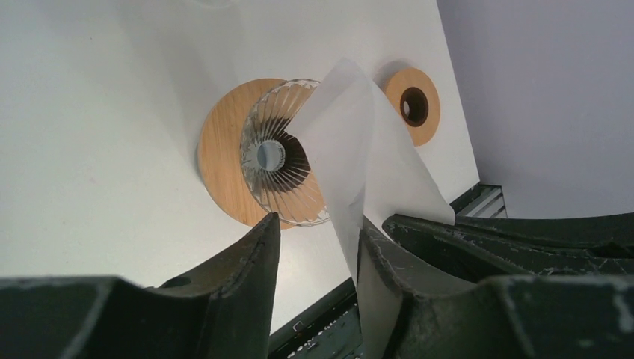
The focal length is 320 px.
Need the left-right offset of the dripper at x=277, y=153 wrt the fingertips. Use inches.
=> left 1.3 inches
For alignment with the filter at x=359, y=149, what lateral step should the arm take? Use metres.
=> right 0.020 metres
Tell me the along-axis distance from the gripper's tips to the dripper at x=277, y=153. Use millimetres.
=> around 106 millimetres
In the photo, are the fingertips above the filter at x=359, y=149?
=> no
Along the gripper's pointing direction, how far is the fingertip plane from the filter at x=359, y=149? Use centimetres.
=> around 2.0 centimetres
